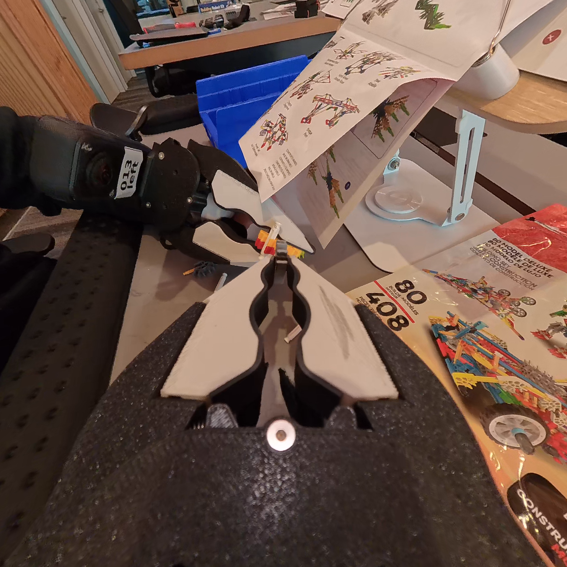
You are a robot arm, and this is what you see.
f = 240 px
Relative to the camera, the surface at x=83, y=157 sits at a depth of 134 millimeters.
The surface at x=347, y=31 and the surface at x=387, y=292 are 266 millimeters apart.
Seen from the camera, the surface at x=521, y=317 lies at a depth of 214 millimeters.
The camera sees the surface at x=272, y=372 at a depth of 217 millimeters.
